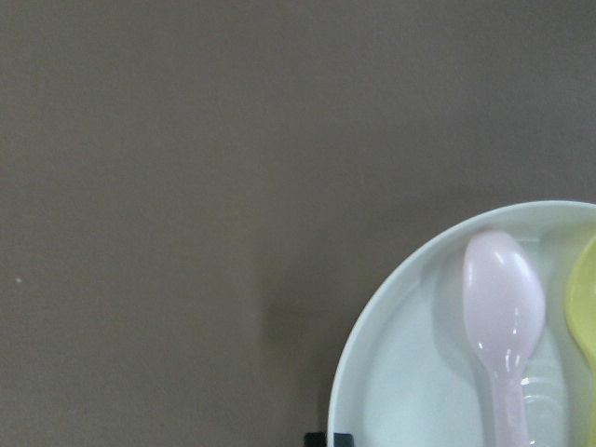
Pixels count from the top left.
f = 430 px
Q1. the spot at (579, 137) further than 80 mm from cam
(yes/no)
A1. yes

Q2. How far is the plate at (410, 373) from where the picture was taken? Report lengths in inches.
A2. roughly 6.6 in

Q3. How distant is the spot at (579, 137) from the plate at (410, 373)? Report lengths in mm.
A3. roughly 123 mm

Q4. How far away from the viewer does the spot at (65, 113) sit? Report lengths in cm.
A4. roughly 15.4 cm

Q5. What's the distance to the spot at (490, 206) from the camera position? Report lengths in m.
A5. roughly 0.178 m

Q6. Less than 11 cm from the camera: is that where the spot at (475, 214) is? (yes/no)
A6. no

